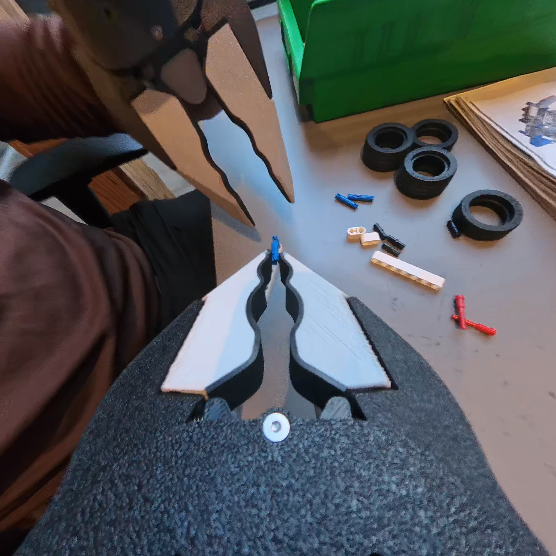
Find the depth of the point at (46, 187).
Approx. 34.9 cm
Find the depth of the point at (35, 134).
Approx. 27.2 cm
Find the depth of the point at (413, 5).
Approx. 18.8 cm
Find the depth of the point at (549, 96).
Approx. 21.9 cm
